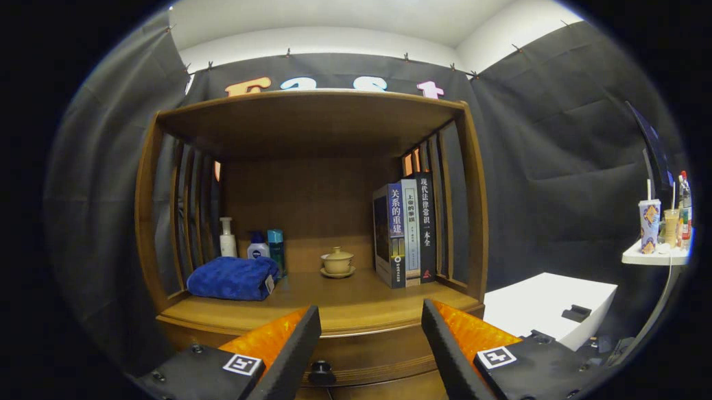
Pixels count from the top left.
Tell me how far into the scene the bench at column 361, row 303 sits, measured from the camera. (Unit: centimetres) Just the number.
36.8
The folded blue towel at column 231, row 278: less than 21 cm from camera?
no
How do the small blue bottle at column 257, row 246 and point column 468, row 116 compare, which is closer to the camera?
point column 468, row 116
